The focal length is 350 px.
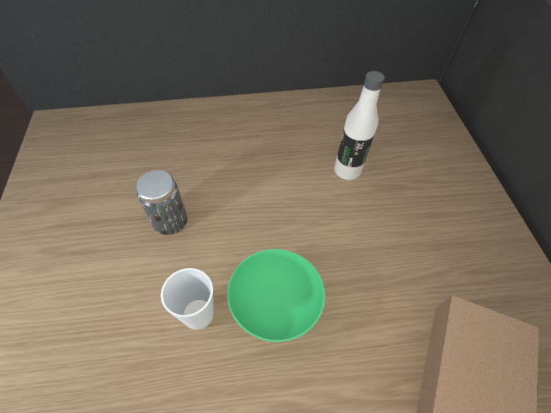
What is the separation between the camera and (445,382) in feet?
1.560

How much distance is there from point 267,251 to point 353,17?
58.2 centimetres

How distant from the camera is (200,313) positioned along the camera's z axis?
0.491 meters

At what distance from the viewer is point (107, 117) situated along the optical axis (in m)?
0.876

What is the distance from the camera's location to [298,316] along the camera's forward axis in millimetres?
579

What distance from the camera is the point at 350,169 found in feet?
2.442

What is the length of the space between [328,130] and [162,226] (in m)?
0.462

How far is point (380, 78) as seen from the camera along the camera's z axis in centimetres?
59.8

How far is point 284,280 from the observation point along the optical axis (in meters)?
0.621

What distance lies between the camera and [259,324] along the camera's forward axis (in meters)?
0.567

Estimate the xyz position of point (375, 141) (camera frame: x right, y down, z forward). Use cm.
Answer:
(23.6, -15.2, 84.2)

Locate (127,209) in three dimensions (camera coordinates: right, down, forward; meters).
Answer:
(-0.312, 0.008, 0.710)

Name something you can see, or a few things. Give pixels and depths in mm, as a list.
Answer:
- cup (189,297): 581 mm
- box (481,389): 472 mm
- bowl (276,295): 605 mm
- bottle (360,129): 659 mm

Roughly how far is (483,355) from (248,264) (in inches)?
14.86

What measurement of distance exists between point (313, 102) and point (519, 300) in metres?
0.627
